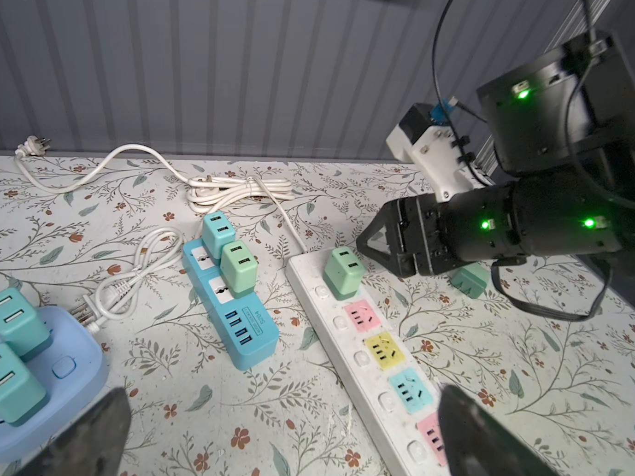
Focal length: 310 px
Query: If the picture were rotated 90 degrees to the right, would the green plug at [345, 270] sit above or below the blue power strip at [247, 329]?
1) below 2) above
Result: 1)
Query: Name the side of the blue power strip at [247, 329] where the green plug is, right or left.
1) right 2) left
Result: 1)
